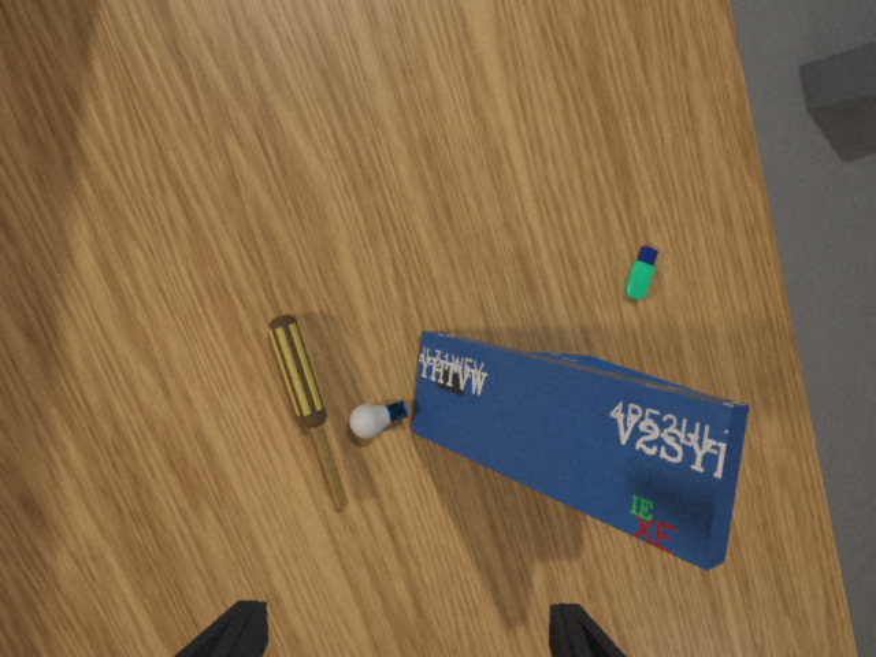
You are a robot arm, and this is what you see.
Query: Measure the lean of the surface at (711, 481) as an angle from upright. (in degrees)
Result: 23
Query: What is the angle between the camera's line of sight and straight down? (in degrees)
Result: 18
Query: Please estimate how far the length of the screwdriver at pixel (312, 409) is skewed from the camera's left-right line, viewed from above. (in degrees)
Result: 74
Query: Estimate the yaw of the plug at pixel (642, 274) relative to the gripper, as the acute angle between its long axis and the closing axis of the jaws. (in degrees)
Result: 71
